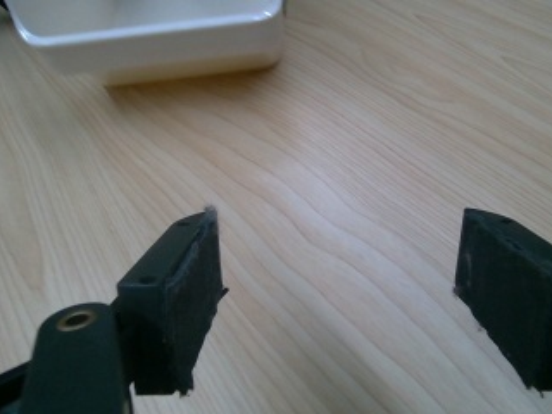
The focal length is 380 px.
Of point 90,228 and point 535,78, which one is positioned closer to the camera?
point 90,228

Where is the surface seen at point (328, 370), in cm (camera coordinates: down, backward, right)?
(6.4, -14.5, 2.1)

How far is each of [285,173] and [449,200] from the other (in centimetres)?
8.6

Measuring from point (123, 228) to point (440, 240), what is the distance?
0.156 m

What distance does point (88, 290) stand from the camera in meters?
0.177

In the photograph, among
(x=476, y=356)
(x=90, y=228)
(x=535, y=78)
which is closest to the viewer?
(x=476, y=356)

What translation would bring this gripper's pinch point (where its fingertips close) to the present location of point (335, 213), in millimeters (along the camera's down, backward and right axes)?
(-3, -75, 12)

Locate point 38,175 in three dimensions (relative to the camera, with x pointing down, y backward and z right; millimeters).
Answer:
(-18, -222, -133)

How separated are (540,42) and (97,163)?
0.305m

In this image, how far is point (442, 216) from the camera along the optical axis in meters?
0.178

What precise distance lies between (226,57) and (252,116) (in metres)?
0.043

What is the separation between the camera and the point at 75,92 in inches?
10.38

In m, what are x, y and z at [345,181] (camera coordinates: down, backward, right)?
(-0.013, -0.196, 0.037)

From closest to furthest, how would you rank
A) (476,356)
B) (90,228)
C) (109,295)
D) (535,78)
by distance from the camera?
1. (476,356)
2. (109,295)
3. (90,228)
4. (535,78)

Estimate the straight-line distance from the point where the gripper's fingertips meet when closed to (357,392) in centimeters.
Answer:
7.0

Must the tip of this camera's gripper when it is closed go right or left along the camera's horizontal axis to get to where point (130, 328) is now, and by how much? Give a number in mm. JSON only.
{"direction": "left", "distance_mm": 43}

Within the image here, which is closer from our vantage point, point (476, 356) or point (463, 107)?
point (476, 356)

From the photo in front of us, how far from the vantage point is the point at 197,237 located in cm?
8.4

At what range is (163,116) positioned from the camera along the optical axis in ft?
0.789

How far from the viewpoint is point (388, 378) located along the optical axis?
141 mm

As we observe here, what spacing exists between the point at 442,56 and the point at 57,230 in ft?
0.851

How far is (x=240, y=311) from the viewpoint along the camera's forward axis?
0.535ft

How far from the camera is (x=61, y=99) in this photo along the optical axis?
10.26 inches

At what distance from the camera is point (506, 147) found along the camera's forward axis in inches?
7.81

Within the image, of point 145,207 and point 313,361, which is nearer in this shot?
point 313,361

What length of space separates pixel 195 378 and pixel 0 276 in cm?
11.0

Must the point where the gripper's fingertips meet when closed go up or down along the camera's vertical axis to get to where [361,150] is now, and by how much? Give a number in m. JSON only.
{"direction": "up", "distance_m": 0.038}
